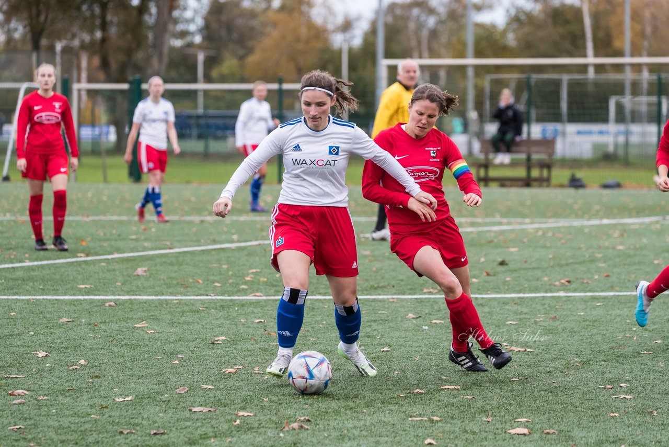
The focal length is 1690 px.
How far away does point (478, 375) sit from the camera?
10164mm

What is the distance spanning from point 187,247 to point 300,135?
1093cm

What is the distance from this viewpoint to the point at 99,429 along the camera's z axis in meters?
7.90

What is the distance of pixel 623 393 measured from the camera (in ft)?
30.1

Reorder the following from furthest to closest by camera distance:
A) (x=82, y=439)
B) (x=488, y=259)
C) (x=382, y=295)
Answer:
(x=488, y=259) → (x=382, y=295) → (x=82, y=439)

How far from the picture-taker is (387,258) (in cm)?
1922

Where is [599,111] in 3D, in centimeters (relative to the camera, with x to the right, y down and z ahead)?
(774, -328, 4944)

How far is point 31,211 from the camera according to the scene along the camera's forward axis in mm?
19359

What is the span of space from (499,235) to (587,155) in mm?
24851

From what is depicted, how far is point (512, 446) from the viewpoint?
24.8 ft

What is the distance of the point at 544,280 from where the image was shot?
16.6 metres

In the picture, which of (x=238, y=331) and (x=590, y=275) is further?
(x=590, y=275)

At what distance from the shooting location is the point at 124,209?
29.9 metres

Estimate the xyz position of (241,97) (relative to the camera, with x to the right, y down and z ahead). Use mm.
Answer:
(-3358, -4524, 60875)

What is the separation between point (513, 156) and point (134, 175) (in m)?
9.83

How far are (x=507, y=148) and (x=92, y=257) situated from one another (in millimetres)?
23996

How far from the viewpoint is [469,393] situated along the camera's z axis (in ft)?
30.5

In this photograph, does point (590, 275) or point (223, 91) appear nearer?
point (590, 275)

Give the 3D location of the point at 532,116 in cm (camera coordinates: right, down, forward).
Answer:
(559, -302, 4775)

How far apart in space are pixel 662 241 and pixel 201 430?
48.6 feet

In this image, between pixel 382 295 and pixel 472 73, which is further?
pixel 472 73

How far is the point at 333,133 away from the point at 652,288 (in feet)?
9.78

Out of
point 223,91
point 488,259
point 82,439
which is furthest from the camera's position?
point 223,91
